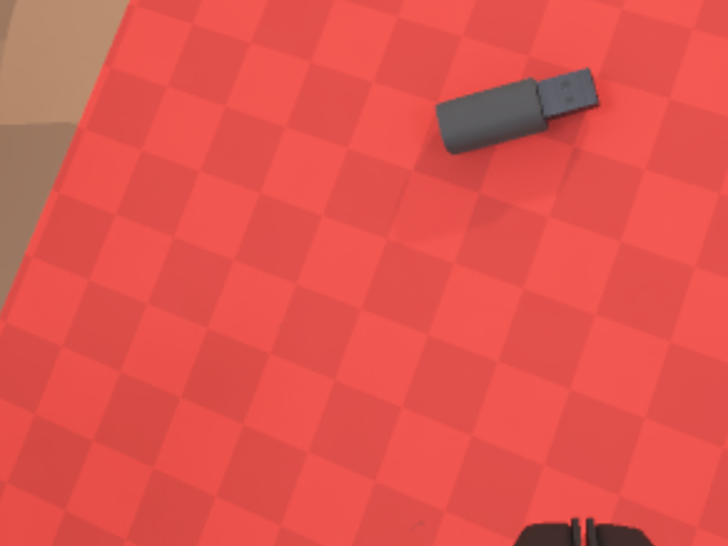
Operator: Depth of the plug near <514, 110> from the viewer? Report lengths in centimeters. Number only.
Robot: 21.3
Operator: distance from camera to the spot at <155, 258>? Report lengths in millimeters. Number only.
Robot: 249
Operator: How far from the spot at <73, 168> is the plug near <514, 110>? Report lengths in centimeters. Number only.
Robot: 11.1
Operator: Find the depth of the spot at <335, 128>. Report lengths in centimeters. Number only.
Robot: 23.8
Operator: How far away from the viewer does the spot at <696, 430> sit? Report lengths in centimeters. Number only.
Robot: 20.9
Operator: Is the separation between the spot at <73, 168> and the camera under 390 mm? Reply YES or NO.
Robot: YES.
